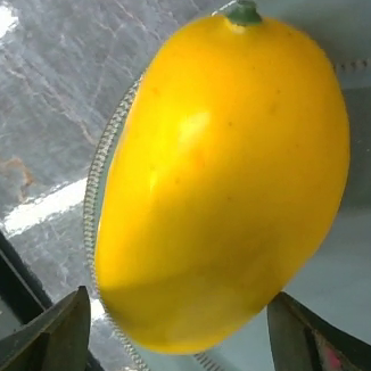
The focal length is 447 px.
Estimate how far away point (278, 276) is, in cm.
12.8
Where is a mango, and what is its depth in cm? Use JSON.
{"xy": [221, 172], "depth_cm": 10.3}
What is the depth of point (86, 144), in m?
0.183
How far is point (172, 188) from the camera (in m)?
0.108
